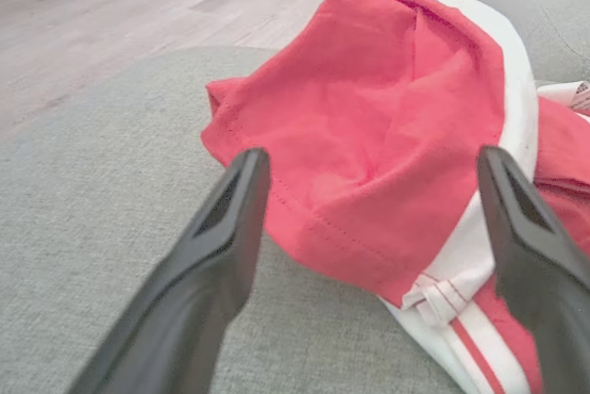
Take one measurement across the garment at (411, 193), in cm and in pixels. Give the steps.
Actual size ≈ 12.5 cm
Edge pixels: (341, 280), (525, 54)
Size in the image = √((525 - 341)² + (280 - 54)²) = 291 px
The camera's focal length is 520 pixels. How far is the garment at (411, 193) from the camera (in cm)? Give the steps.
Depth = focal length × actual size / size in the image = 520 × 12.5 / 291 = 22.3 cm
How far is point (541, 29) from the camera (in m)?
0.78
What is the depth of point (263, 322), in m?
0.20
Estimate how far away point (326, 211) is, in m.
0.19
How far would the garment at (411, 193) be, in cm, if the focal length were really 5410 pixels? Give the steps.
Depth = focal length × actual size / size in the image = 5410 × 12.5 / 291 = 232.4 cm
